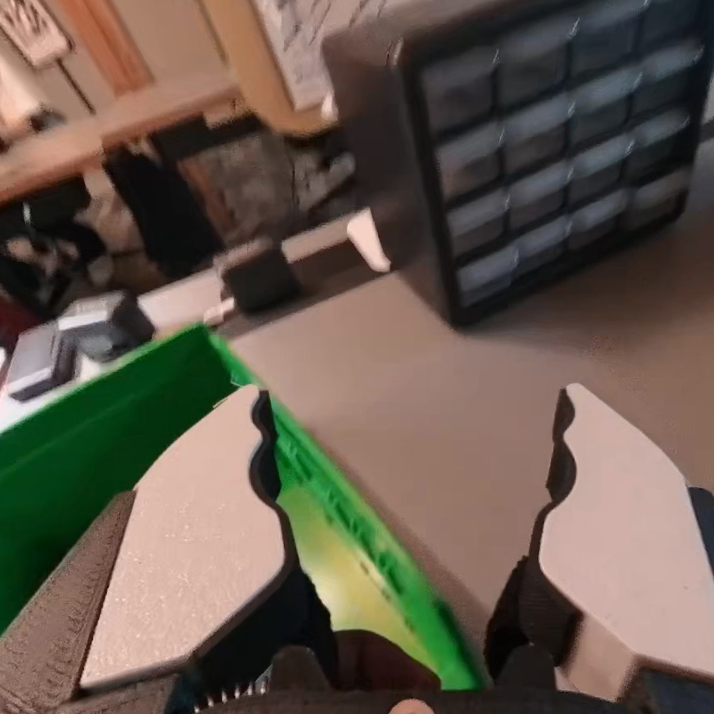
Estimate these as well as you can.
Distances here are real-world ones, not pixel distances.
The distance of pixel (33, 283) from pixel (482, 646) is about 2.724 m.
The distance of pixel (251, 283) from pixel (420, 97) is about 0.289 m.
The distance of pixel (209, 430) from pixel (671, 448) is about 0.282 m.
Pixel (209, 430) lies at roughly 0.108 m from the camera.
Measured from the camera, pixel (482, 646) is 0.211 m away.
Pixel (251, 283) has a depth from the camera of 0.533 m.
